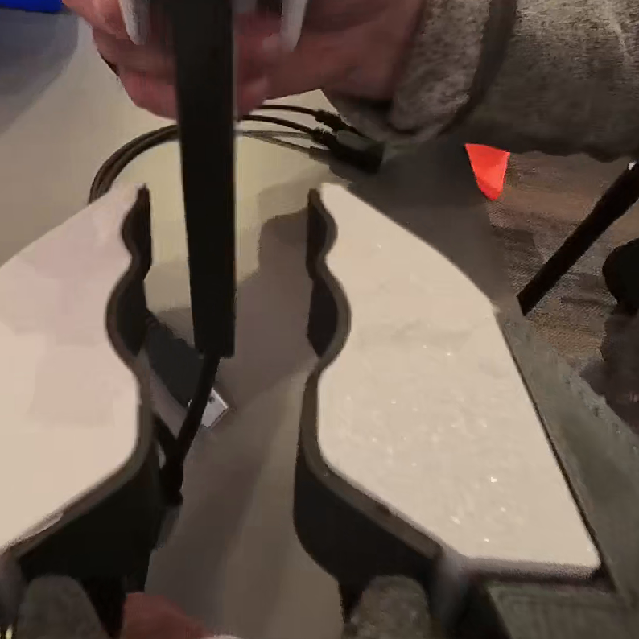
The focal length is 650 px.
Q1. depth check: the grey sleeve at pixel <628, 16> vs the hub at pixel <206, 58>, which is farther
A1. The grey sleeve is farther.

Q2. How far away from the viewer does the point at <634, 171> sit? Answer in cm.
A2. 83.7 cm from the camera.

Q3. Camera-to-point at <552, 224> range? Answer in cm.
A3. The point at <552, 224> sits about 176.5 cm away.

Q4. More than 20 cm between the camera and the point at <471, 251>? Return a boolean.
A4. true

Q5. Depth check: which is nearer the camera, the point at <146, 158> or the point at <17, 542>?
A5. The point at <17, 542>.

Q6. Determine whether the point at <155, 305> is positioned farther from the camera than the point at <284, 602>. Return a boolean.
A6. true

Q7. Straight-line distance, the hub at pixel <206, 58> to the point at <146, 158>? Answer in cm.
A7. About 24.3 cm.

